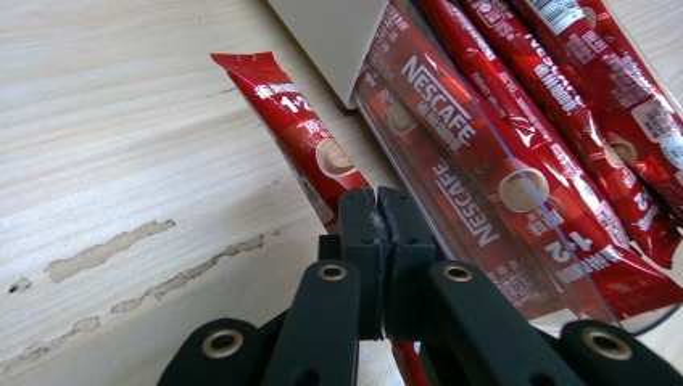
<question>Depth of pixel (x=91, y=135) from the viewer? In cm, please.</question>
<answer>15.2</answer>
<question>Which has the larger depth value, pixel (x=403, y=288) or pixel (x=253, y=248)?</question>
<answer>pixel (x=253, y=248)</answer>
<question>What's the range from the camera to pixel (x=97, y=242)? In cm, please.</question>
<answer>13.4</answer>
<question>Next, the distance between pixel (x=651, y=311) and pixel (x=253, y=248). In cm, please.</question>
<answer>14.1</answer>
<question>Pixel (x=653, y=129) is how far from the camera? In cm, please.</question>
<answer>13.9</answer>
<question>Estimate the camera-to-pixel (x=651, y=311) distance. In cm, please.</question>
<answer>10.9</answer>
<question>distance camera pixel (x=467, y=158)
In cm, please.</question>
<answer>12.8</answer>
